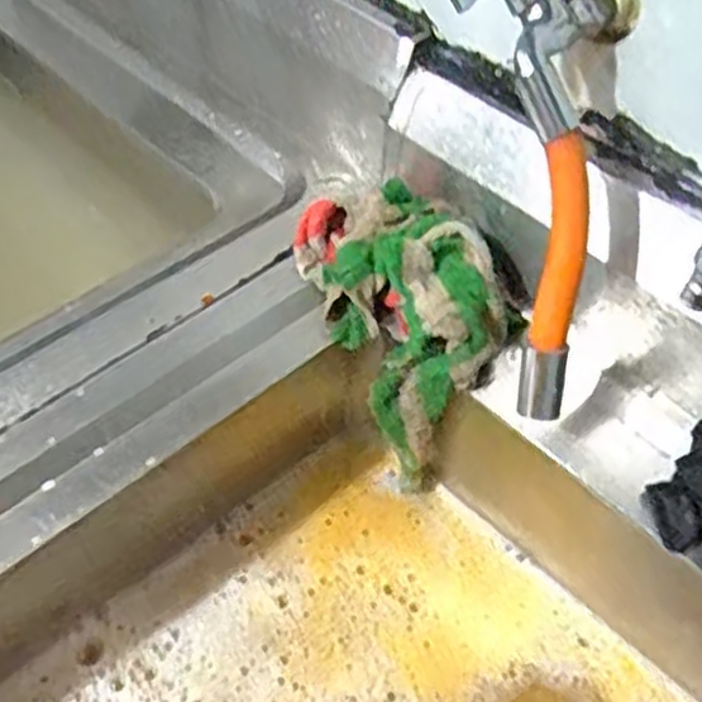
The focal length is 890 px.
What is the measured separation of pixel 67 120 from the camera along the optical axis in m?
1.161

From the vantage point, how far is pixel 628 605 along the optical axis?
2.135 feet

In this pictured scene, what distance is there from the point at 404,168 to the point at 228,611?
1.100 feet

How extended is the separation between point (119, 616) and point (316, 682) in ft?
0.459

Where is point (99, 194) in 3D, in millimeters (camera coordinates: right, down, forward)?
(-363, -226, 1269)

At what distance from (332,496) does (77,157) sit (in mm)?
765

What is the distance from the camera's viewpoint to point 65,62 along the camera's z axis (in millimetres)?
1093

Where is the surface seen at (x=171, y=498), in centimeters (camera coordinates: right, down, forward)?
(-11.2, 9.2, 55.0)

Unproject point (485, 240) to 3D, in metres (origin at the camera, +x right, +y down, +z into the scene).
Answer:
(0.087, -0.071, 0.583)

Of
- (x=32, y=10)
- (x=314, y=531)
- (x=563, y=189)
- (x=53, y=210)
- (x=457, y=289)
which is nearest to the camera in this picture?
(x=563, y=189)

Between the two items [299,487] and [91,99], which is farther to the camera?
[91,99]

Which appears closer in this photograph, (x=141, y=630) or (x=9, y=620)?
(x=9, y=620)

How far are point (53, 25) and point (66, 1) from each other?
36 millimetres

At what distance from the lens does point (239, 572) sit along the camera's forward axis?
2.021 ft

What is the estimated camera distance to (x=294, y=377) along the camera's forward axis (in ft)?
1.904

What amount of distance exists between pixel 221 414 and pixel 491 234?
22.1cm

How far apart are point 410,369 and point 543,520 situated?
175 mm

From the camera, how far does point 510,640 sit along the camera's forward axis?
1.979 ft

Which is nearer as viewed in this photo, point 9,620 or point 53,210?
point 9,620

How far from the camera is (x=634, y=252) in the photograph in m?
0.544

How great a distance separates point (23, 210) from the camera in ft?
4.146

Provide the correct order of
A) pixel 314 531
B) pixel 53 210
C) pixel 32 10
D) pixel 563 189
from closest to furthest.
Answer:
pixel 563 189 < pixel 314 531 < pixel 32 10 < pixel 53 210

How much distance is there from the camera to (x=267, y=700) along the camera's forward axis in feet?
1.842
